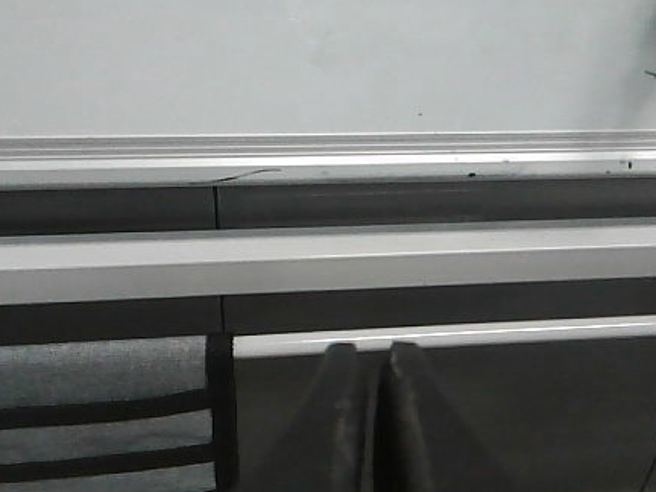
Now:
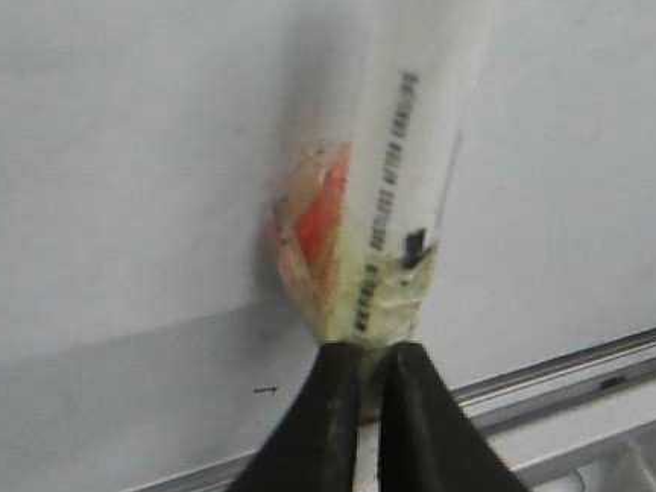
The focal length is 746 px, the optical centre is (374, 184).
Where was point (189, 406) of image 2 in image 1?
[609, 69]
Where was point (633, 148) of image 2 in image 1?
out of view
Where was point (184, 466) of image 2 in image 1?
[587, 126]
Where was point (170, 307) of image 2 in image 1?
out of view
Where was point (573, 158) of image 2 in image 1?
out of view
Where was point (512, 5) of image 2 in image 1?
out of view
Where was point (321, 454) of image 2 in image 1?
on the gripper
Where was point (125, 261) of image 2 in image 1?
out of view
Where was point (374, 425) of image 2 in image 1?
on the gripper
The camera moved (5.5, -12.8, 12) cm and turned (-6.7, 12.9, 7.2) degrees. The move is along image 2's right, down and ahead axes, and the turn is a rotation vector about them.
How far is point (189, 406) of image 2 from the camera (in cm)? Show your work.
In image 1: (609, 69)
Lens distortion: small
Corrected for the turn = (609, 69) rotated by (6.7, -12.9, -7.2) degrees = (417, -34)
Disparity in y = -34 − 406 = -440 px
Pixels from centre = -34 − 184 = -218 px
Depth = (focal length × move down − pixels from centre × move ahead) / disparity = (746 × (-12.8) − (-218) × 12) / (-440) = (-9548.8 − (-2616)) / (-440) = -6932.8 / (-440) = 15.8 cm
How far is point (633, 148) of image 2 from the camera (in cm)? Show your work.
In image 1: out of view, so can't triangulate
Depth by eye ≈ 16.0 cm
